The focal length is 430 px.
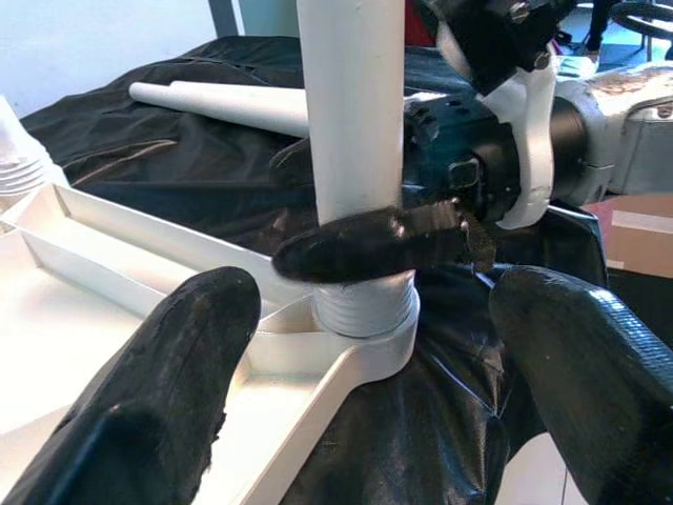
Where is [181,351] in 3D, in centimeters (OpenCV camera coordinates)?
(-2.5, 1.6, 6.7)

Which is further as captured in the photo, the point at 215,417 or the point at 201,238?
the point at 201,238

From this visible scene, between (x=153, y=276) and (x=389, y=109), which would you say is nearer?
(x=389, y=109)

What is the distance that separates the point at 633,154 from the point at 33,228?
410 millimetres

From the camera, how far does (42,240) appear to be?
301mm

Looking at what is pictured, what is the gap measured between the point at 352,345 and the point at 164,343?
0.166 m

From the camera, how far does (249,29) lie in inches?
37.90

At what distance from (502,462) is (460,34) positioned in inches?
7.81

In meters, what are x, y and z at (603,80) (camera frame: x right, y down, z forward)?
(0.122, -0.078, 0.196)

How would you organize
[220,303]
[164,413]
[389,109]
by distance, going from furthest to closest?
[389,109]
[220,303]
[164,413]

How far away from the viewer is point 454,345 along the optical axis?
0.255 metres

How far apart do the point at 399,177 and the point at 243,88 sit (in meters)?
0.415

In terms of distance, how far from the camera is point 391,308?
8.70 inches

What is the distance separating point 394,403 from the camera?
22.8 centimetres

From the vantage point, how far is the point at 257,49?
2.570 ft

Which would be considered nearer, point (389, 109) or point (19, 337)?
point (389, 109)

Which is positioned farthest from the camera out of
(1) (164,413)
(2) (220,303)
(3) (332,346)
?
(3) (332,346)

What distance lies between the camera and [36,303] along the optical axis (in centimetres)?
28.2

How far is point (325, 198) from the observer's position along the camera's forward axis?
0.192 meters

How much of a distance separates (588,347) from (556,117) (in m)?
0.153

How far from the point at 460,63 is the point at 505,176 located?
5.2cm

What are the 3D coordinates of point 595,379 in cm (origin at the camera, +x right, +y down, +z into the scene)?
(4.2, 2.1, 6.9)

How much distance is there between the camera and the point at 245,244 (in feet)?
1.054
